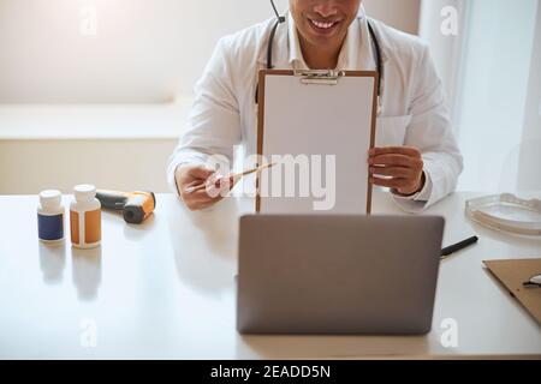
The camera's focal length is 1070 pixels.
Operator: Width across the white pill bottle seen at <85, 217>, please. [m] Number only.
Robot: 0.06
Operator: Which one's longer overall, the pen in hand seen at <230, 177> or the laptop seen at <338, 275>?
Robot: laptop
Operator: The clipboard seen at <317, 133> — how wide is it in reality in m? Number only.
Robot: 0.21
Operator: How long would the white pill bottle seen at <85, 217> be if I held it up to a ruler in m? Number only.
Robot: 0.12
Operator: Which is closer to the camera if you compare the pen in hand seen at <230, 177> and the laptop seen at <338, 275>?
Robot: laptop
